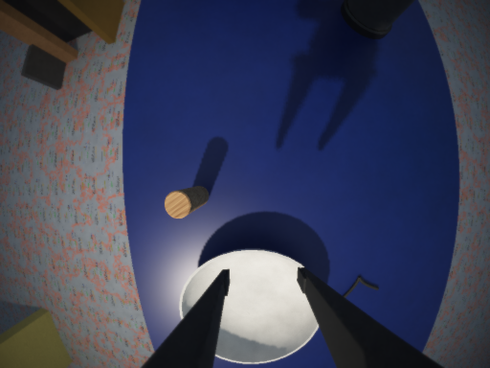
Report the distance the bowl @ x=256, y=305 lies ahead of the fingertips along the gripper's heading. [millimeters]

Something like 143 millimeters.

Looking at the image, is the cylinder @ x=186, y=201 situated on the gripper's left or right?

Easy: left.

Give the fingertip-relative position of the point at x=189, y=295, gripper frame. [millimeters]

I'd say 83 millimeters to the left, 82 millimeters down and 111 millimeters forward.

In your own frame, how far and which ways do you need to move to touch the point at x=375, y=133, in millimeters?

Roughly 169 millimeters to the right, 128 millimeters up and 138 millimeters forward.

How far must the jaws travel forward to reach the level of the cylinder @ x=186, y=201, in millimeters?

Approximately 56 millimeters.

